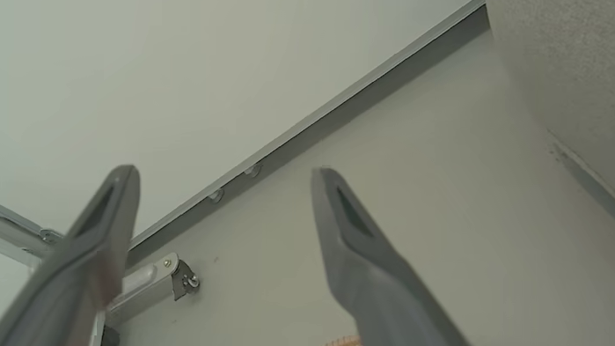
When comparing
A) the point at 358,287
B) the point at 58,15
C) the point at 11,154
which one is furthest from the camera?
the point at 11,154

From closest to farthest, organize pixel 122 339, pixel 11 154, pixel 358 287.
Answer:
pixel 358 287
pixel 11 154
pixel 122 339

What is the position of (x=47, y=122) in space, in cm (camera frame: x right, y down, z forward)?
(-41.3, -7.8, 61.9)

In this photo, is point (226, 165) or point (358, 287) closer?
point (358, 287)

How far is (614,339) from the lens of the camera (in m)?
0.433

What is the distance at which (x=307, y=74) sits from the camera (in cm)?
67.5

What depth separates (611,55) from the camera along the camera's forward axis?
0.268 meters

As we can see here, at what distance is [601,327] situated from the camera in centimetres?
44.3

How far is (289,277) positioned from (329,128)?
0.908 ft

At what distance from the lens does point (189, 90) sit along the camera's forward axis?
2.112 ft

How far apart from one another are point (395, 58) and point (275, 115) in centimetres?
20.2

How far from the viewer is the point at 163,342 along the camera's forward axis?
29.14 inches

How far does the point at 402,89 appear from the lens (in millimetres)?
747

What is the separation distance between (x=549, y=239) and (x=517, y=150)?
0.393 feet

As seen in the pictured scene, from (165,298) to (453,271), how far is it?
1.680ft

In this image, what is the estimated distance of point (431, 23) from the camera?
0.667 m

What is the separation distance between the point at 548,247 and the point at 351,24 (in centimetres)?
36.6

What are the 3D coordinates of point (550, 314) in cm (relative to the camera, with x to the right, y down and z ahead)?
(22.6, 13.3, 47.0)

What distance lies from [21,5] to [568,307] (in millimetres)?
709

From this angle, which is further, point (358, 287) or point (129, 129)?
point (129, 129)

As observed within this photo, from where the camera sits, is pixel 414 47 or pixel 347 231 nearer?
pixel 347 231

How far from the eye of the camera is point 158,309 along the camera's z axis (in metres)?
0.792

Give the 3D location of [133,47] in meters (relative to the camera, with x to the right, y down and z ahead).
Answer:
(-0.247, -0.181, 0.574)
